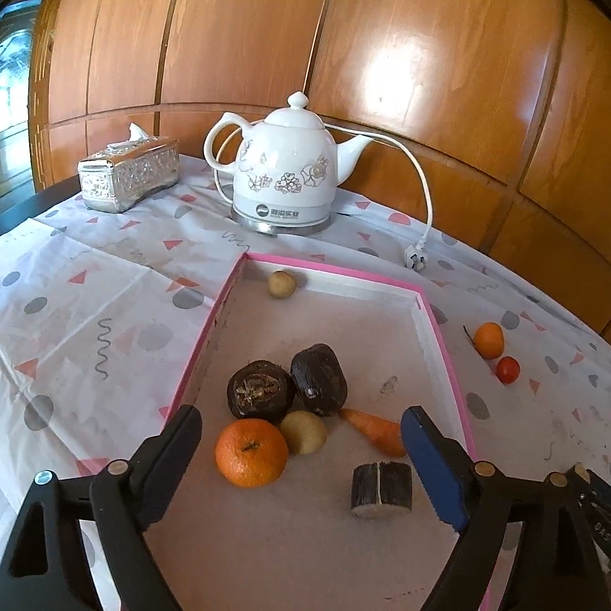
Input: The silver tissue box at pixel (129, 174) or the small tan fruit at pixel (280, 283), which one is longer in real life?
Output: silver tissue box
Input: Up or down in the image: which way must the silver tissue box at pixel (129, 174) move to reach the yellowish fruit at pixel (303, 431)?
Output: down
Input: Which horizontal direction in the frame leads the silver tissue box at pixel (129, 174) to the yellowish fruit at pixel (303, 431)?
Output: right
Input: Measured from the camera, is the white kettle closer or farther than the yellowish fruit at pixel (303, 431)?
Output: farther
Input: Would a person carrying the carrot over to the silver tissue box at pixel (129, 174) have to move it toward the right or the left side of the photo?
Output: left
